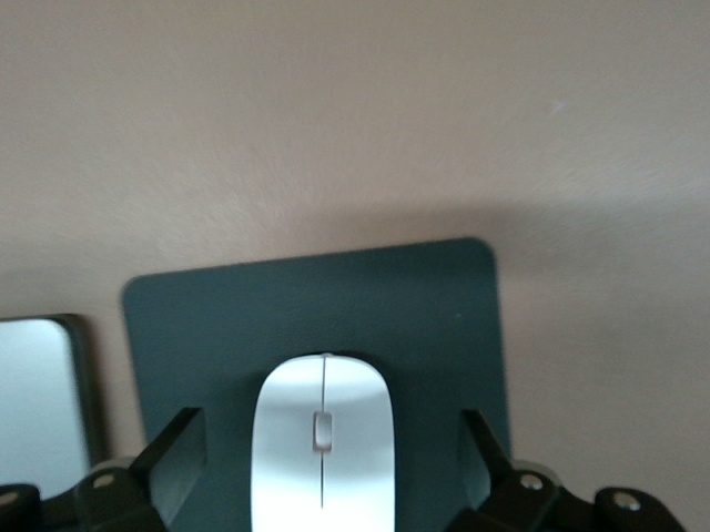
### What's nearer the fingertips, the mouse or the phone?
mouse

